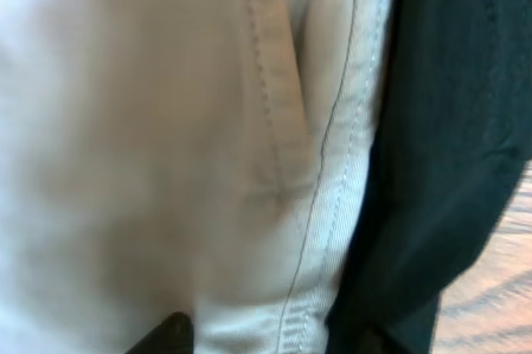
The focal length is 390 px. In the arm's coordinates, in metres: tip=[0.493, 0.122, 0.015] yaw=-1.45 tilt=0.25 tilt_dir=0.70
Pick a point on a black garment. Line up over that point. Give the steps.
Black garment: pixel (455, 139)
Going straight down, the gripper lands at: (277, 315)
Error right in the picture ≈ 0.042 m
Error up in the picture ≈ 0.047 m
Picture right, in the arm's axes = (cos(yaw), sin(yaw)) = (cos(-1.45), sin(-1.45)) = (0.121, -0.993)
Picture up, in the arm's axes = (-sin(yaw), cos(yaw)) = (0.993, 0.121)
Move = error right * picture right + error up * picture up = 0.042 * (0.121, -0.993) + 0.047 * (0.993, 0.121) = (0.052, -0.036) m
Target = tip + move = (0.493, 0.122) + (0.052, -0.036) = (0.545, 0.086) m
Length of the move = sqrt(0.052^2 + (-0.036)^2) = 0.063 m
Lined up before moving (within 0.02 m)? 0.063 >= 0.02, so no
